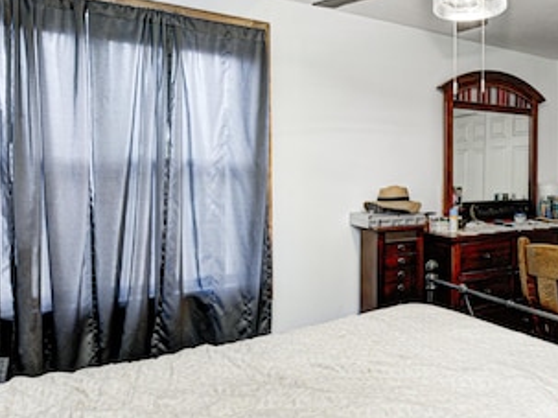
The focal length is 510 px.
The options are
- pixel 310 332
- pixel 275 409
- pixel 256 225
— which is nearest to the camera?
pixel 275 409

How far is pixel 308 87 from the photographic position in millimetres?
3272

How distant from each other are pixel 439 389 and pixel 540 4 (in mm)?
2519

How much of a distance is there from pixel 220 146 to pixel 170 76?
17.6 inches

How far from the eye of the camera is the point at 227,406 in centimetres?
155

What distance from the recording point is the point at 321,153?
3335mm

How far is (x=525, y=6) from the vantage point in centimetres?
286

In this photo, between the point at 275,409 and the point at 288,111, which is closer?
the point at 275,409

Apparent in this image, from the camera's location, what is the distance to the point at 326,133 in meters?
3.34

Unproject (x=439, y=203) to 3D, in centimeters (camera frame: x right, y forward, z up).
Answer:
(125, 375, 4)

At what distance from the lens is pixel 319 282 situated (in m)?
3.36

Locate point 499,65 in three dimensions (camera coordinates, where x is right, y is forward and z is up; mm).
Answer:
(1846, 3881, 1206)

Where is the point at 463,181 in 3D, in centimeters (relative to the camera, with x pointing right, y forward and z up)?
(146, 377, 22)

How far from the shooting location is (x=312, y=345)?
197cm

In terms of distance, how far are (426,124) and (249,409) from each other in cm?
272

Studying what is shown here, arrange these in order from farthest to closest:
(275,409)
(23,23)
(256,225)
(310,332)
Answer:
1. (256,225)
2. (23,23)
3. (310,332)
4. (275,409)

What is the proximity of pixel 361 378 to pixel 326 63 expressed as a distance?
2262 millimetres

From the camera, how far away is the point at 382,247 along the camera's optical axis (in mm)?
3179

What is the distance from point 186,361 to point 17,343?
3.59 feet

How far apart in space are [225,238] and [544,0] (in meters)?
2.38

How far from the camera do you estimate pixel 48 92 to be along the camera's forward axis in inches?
104

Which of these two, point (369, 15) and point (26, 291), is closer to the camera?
point (26, 291)
